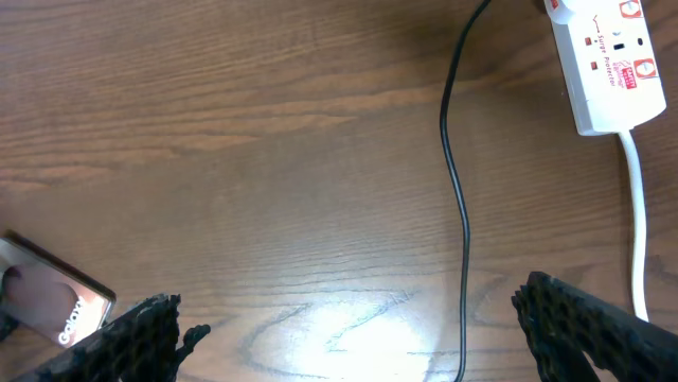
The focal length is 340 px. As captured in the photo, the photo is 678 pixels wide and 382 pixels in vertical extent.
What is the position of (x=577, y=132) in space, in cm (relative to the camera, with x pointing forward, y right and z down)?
(32.0, 22.8, -5.4)

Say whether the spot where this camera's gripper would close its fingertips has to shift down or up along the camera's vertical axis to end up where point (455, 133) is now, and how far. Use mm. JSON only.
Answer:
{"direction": "up", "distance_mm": 90}

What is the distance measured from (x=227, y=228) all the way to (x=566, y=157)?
1.129 ft

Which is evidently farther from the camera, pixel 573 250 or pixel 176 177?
pixel 176 177

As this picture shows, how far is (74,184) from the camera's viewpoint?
396 millimetres

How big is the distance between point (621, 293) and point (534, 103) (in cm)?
19.2

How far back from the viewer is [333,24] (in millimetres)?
356

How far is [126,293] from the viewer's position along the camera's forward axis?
1.258 feet

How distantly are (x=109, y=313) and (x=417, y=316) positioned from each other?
1.113 ft

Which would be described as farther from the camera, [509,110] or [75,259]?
[75,259]

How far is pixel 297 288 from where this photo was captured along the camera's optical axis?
356 mm

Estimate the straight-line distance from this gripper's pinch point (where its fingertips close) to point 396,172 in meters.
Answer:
0.261

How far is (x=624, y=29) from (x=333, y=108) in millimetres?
265

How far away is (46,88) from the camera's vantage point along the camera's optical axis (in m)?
0.404

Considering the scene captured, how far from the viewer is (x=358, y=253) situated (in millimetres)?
347

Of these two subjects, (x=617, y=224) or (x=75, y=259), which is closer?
(x=617, y=224)

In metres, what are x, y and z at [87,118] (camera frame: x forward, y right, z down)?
(0.395, -0.288, -0.082)

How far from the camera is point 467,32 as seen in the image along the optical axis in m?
0.336

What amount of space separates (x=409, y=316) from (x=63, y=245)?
399 mm

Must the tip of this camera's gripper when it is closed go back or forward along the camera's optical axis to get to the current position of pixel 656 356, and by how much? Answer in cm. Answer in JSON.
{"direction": "back", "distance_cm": 3.8}

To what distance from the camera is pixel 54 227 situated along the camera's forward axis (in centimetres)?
39.8

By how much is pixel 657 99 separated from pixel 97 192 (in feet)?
1.847

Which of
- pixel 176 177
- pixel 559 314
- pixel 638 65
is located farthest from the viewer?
pixel 176 177

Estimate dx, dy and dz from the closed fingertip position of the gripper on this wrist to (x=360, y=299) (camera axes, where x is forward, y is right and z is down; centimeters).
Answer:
(25.1, 2.5, 7.6)

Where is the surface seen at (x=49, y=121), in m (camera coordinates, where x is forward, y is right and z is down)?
(0.402, -0.339, -0.080)

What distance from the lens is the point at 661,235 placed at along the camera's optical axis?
30.8 cm

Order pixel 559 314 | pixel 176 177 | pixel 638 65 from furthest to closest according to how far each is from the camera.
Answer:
pixel 176 177
pixel 638 65
pixel 559 314
